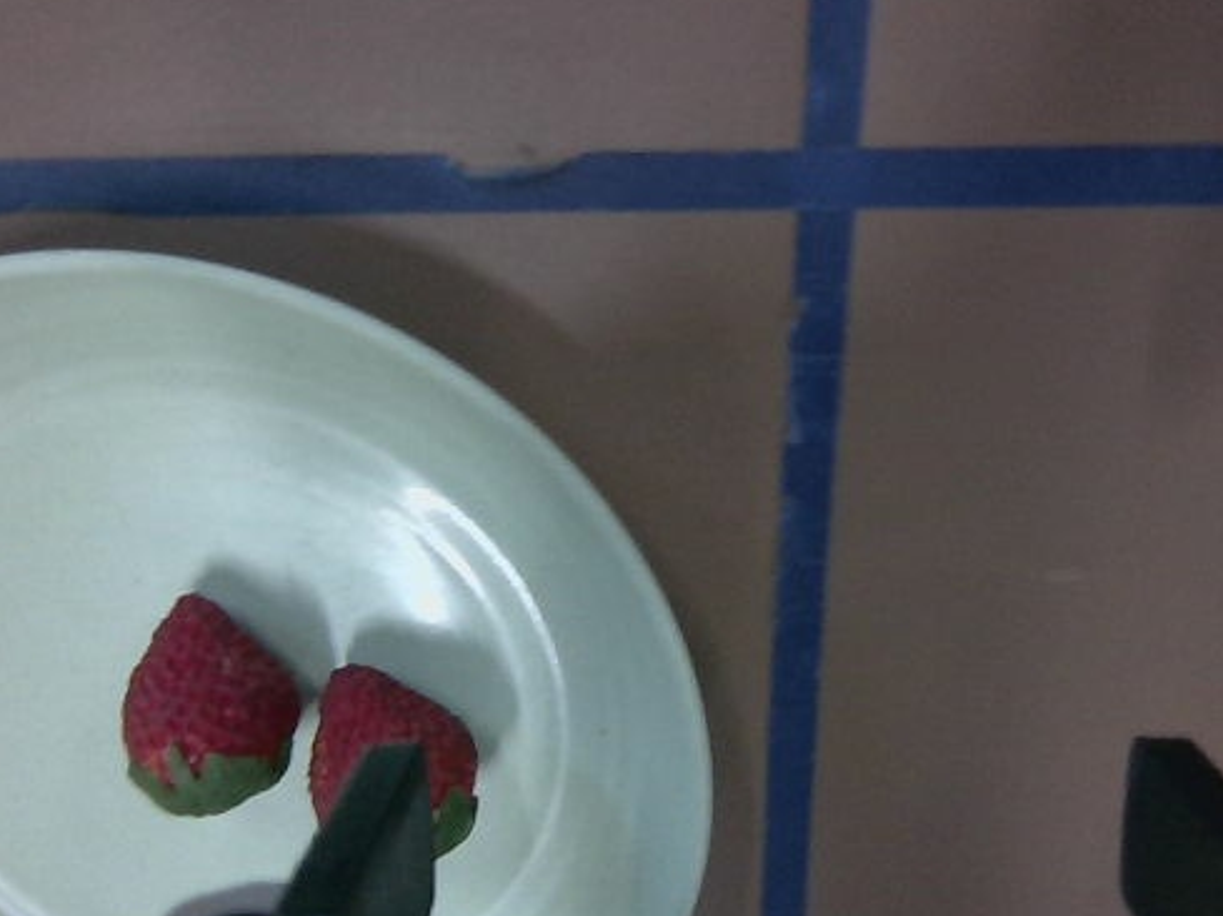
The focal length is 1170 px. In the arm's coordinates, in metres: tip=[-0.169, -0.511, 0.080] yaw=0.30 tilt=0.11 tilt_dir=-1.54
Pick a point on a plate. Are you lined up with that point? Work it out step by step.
Plate: pixel (123, 454)
Spot straight below the gripper: (767, 582)
Gap right in the picture ≈ -0.119 m
Gap up in the picture ≈ 0.029 m
Picture right, in the arm's axes = (cos(yaw), sin(yaw)) = (cos(0.30), sin(0.30)) = (0.955, 0.296)
Picture up, in the arm's axes = (-sin(yaw), cos(yaw)) = (-0.296, 0.955)
Move = gap right × picture right + gap up × picture up = -0.119 × (0.955, 0.296) + 0.029 × (-0.296, 0.955) = (-0.122, -0.008) m
Goal = tip + move = (-0.169, -0.511) + (-0.122, -0.008) = (-0.291, -0.519) m
Distance to move = √((-0.122)² + (-0.008)²) = 0.122 m
Lined up (within 0.02 m)? 0.122 ≥ 0.02, so no
